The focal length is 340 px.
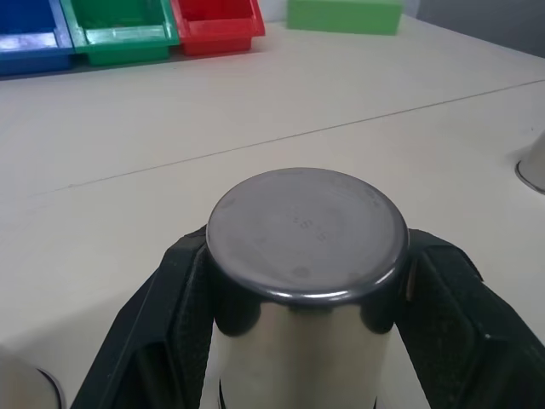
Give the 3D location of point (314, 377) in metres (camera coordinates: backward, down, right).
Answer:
(-0.077, 0.040, 0.010)

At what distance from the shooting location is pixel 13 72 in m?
0.380

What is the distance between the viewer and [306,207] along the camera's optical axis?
3.38 inches

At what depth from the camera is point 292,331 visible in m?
0.069

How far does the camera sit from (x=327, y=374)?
7.7 cm

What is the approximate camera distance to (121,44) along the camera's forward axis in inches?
15.86

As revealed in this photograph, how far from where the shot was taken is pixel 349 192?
9.1 cm

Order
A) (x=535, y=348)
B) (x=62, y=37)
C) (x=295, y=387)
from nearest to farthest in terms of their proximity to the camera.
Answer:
(x=535, y=348)
(x=295, y=387)
(x=62, y=37)

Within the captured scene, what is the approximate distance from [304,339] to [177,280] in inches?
1.14

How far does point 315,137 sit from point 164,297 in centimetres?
25.3

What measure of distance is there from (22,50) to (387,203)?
1.501ft

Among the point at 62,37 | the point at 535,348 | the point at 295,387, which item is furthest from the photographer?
the point at 62,37

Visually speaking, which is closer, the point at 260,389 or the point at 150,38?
the point at 260,389

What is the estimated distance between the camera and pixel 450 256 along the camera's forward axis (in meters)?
0.071

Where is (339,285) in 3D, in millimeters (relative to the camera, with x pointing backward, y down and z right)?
(-66, 16, 13)

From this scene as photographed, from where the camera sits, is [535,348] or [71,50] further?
[71,50]

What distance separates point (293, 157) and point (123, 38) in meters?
0.290

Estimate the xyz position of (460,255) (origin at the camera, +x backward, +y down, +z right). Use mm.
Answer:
(-72, 11, 41)

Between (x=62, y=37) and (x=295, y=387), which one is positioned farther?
(x=62, y=37)

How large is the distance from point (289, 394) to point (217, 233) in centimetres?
4.4

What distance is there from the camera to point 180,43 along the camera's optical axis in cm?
43.0

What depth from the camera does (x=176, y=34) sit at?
426 millimetres
